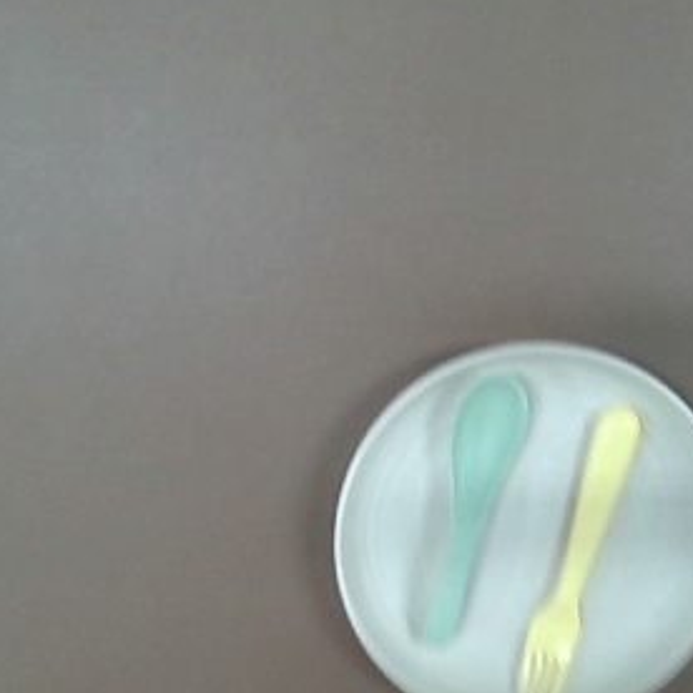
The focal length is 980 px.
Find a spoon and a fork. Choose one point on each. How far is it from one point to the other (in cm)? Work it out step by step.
Spoon: at (470, 503), depth ~ 49.1 cm
Fork: at (576, 556), depth ~ 49.9 cm
Offset across the image ~ 6.1 cm
Depth offset = 49.9 - 49.1 = 0.8 cm
Total distance = sqrt(offset across the image**2 + depth offset**2) = sqrt(6.1**2 + 0.8**2) = 6.2 cm
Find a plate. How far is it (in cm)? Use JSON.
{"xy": [666, 536], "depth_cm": 50.2}
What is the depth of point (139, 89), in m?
0.453
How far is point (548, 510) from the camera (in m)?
0.501
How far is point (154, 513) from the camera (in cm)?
49.7
